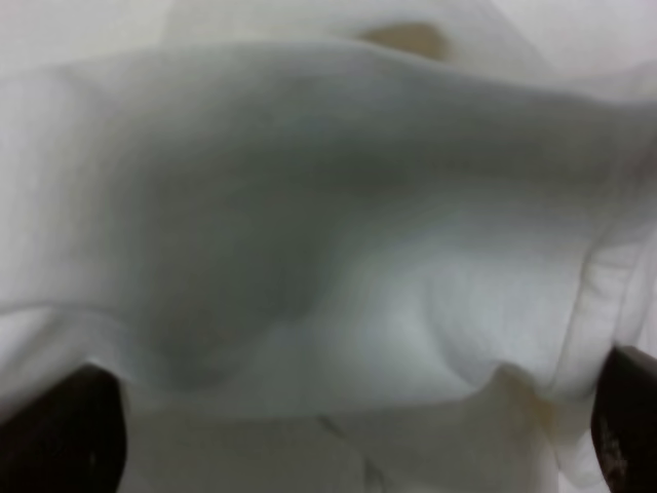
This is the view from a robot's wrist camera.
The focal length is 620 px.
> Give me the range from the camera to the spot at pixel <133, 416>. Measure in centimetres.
13.0 centimetres or so.
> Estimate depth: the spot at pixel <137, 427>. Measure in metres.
Its depth is about 0.132 metres.
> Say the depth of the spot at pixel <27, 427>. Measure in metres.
I'd say 0.096 metres.
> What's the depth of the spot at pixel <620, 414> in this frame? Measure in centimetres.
Roughly 11.2 centimetres.
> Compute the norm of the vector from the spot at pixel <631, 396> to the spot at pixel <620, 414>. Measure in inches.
The distance is about 0.2 inches.
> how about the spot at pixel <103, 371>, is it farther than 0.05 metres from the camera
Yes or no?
Yes.
